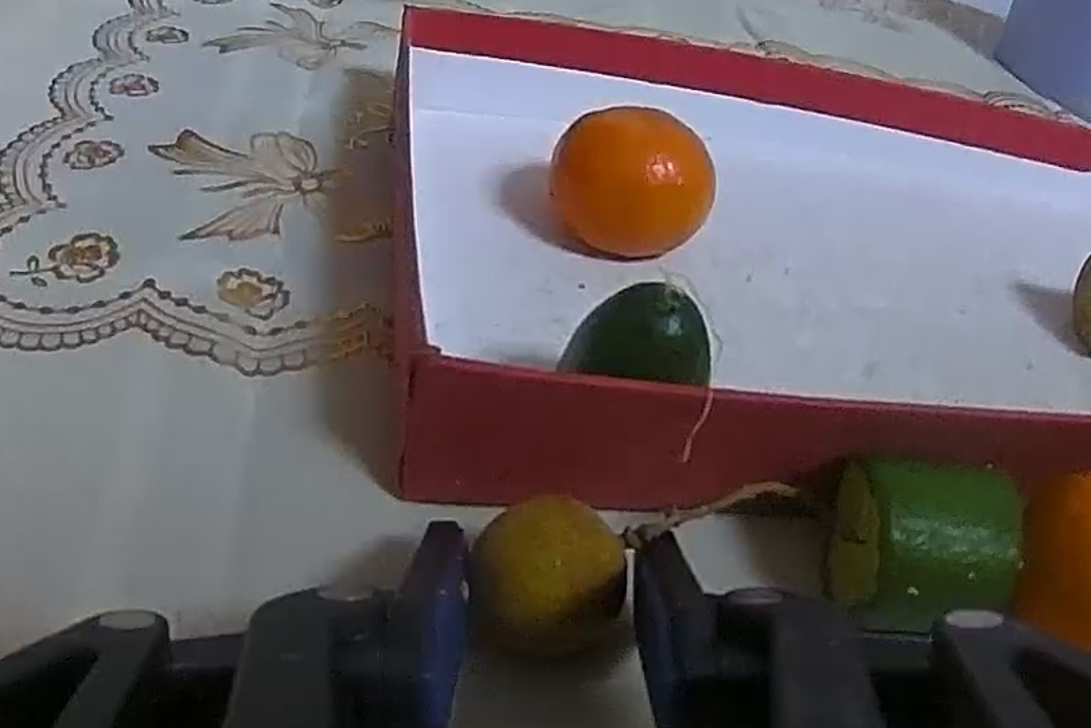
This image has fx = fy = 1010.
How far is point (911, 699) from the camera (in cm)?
9.3
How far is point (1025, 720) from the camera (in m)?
0.071
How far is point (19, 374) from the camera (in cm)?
18.4
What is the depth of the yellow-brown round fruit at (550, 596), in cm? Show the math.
Physical size ≈ 2.4 cm
Endpoints: (550, 497), (550, 658)
Apparent size = 658 − 497 = 161 px
Distance = focal length × physical size / apparent size = 1010 × 2.4 / 161 = 15.1 cm
